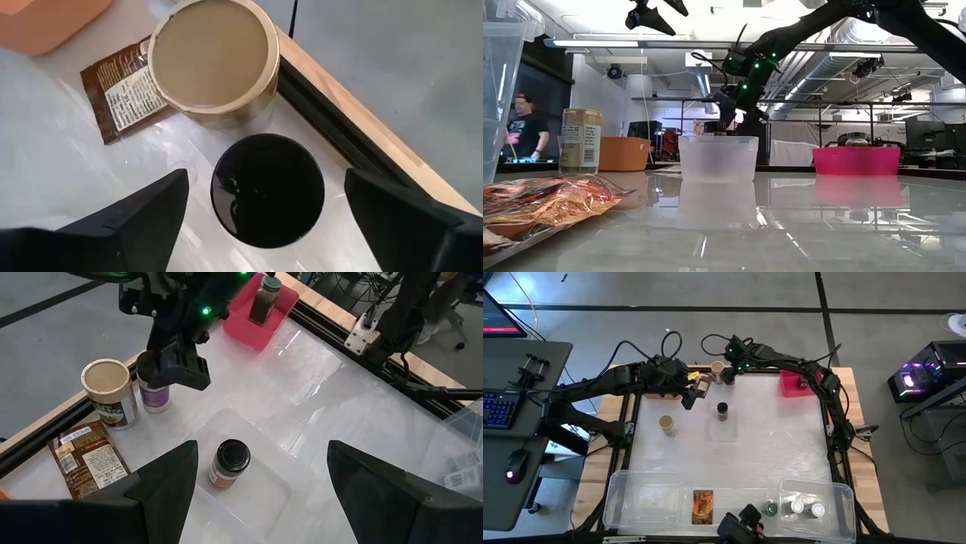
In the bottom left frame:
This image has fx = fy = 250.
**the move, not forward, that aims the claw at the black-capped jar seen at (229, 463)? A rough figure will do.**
left by 0.03 metres, down by 0.11 metres

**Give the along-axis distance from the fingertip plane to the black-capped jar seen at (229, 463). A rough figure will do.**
0.17 metres

